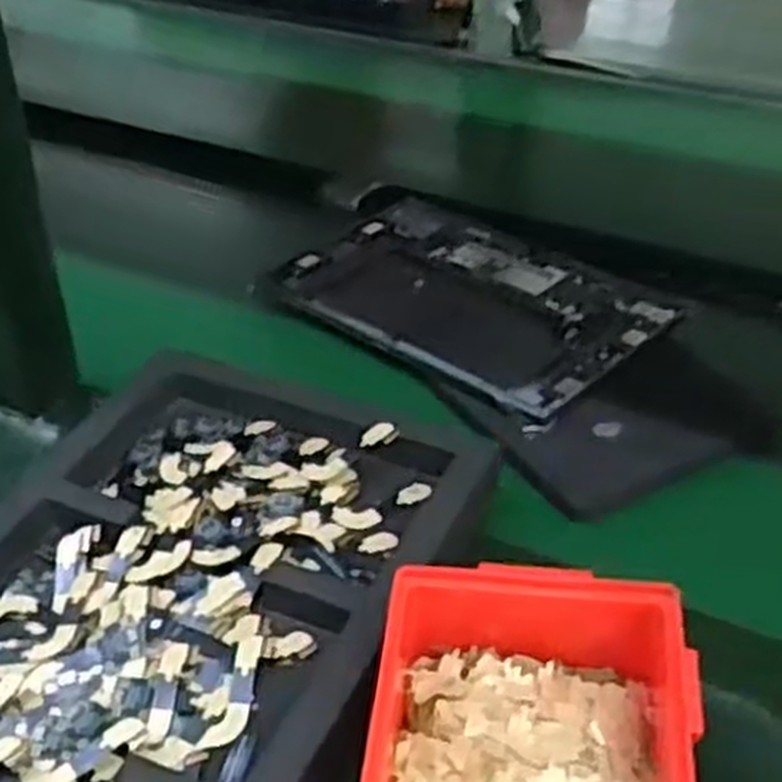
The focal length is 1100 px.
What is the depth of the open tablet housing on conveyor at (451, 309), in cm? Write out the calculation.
Edge pixels: (270, 275), (681, 314)
Real size ≈ 28.4 cm
Apparent size = √((681 − 270)² + (314 − 275)²) = 413 px
Depth = focal length × real size ÷ apparent size = 1100 × 28.4 ÷ 413 = 75.6 cm
